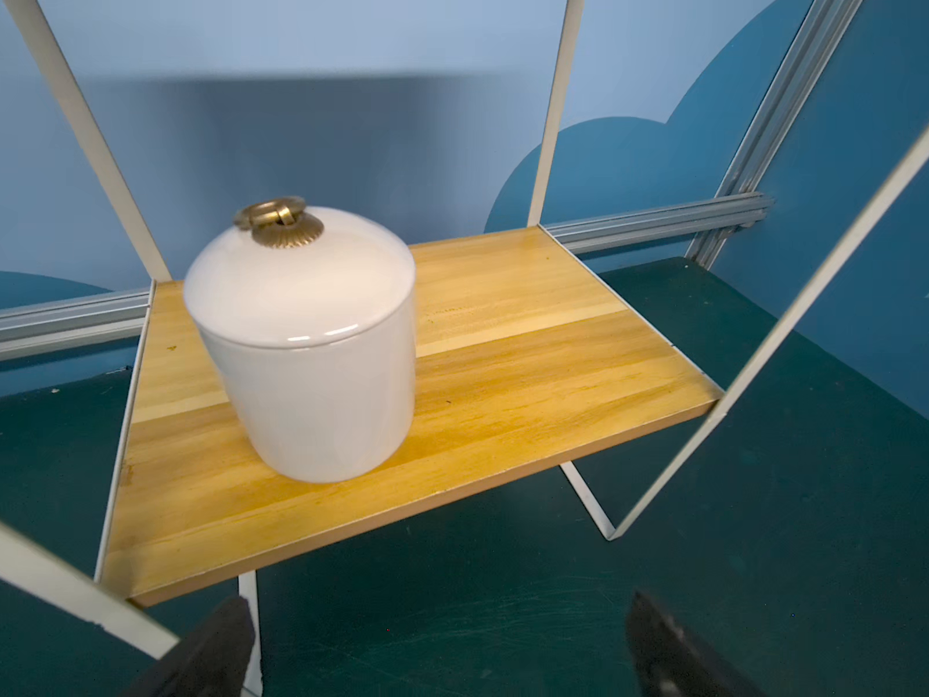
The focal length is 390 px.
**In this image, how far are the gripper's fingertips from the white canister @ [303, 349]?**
about 2.8 inches

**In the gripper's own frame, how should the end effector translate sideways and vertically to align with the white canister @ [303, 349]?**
left 1.5 inches, up 1.8 inches

